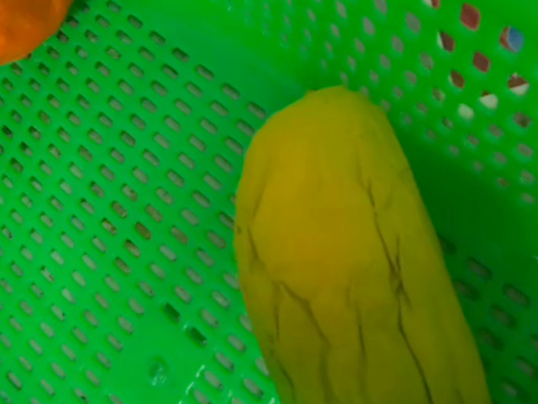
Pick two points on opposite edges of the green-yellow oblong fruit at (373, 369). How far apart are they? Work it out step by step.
Physical size ≈ 4.4 cm
Endpoints: (280, 398), (474, 338)
Apparent size = √((474 − 280)² + (398 − 338)²) = 203 px
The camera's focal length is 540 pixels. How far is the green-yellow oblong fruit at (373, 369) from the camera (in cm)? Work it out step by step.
Depth = focal length × physical size / apparent size = 540 × 4.4 / 203 = 11.7 cm
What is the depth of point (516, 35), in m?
0.10
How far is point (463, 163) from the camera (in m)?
0.14
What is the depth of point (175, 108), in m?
0.19
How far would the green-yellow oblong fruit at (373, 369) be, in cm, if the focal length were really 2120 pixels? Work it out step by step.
Depth = focal length × physical size / apparent size = 2120 × 4.4 / 203 = 46.0 cm
